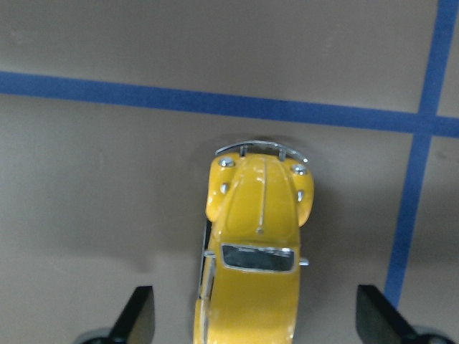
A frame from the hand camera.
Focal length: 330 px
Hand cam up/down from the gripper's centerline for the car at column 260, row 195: Up.
